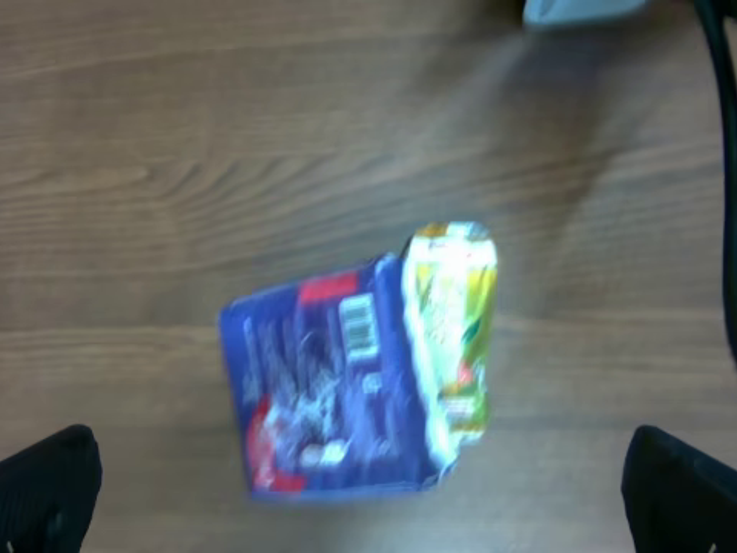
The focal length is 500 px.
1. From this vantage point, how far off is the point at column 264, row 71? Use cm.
38.0 centimeters.
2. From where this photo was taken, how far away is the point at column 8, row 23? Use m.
0.393 meters.
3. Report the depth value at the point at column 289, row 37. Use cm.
38.1 centimeters.
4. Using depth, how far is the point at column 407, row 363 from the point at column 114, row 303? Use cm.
23.5 centimeters.
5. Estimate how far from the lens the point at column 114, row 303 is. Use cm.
36.9 centimeters.
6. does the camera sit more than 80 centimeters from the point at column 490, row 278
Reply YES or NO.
NO.
